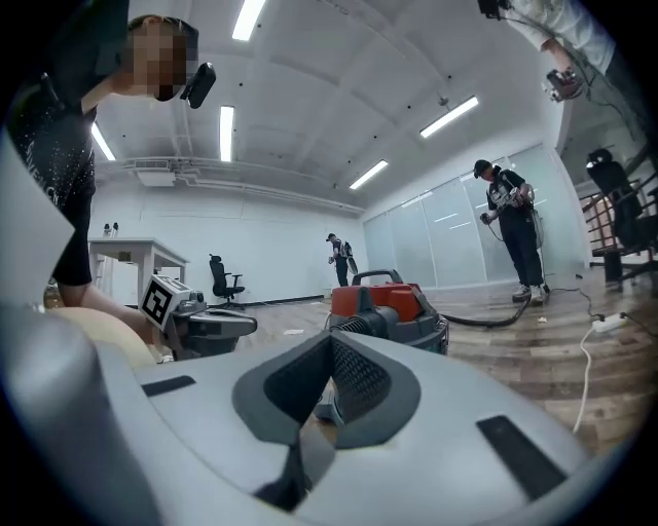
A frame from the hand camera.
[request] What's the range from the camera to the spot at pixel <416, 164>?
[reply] 361.1 cm
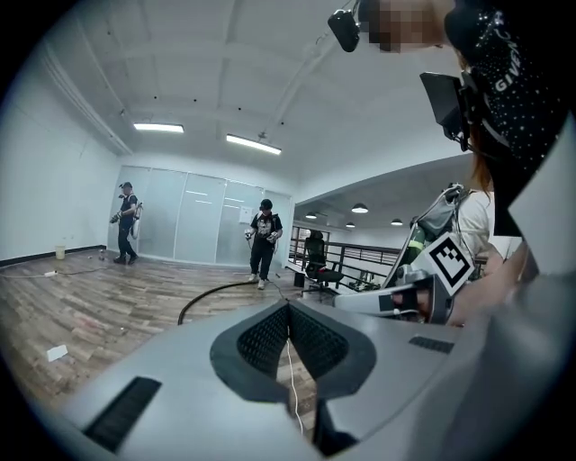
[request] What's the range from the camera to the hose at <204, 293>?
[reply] 181.1 cm
